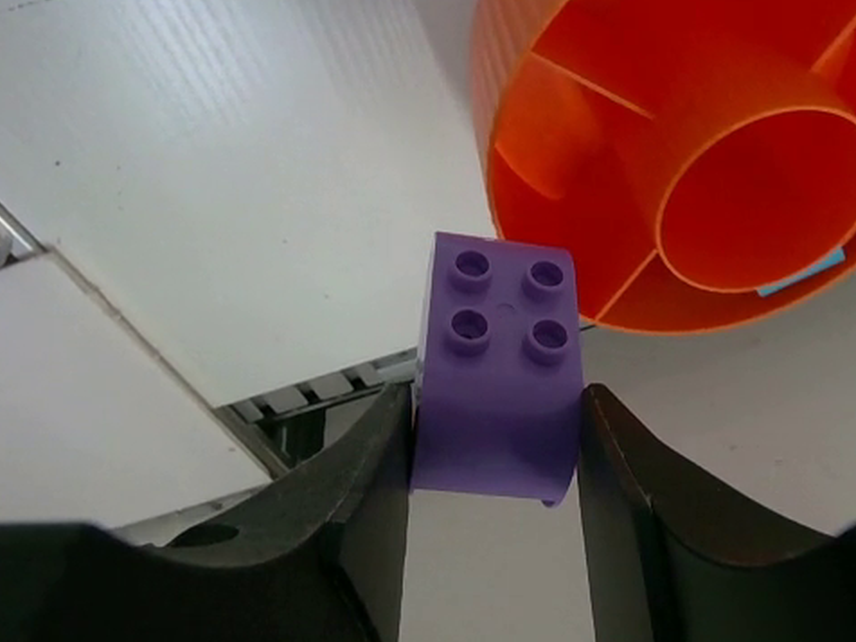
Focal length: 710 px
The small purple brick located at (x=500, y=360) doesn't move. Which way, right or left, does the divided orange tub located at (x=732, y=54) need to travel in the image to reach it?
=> left
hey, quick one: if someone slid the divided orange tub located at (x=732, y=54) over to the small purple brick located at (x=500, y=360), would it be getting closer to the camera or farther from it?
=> closer
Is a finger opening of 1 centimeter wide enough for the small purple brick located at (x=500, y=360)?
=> no
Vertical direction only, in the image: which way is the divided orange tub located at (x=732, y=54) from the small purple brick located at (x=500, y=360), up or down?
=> up
